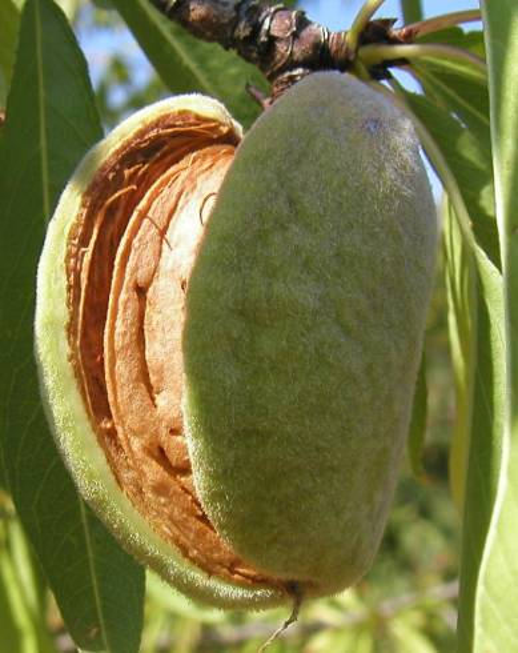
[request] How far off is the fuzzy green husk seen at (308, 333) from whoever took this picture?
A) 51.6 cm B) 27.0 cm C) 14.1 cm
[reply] C
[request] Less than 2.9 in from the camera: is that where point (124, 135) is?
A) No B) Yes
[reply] A
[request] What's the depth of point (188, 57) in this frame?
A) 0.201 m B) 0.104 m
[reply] A
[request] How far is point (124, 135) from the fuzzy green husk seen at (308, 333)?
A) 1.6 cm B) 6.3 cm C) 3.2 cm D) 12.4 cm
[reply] C
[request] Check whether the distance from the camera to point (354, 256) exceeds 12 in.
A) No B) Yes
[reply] A
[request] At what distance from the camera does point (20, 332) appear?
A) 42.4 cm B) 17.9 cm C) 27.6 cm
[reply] B
